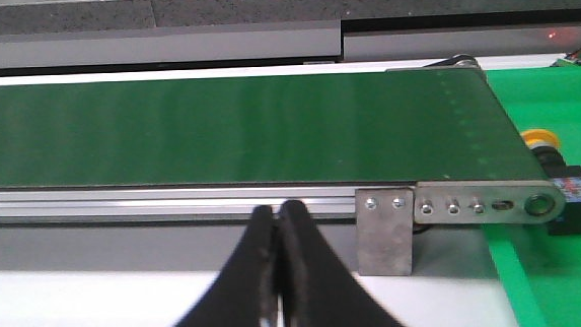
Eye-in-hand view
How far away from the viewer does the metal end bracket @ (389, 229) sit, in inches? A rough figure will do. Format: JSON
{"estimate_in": 11}
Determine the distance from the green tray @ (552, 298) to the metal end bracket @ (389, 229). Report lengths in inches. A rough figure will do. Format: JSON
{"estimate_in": 4}
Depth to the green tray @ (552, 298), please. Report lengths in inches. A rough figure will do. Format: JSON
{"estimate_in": 11}
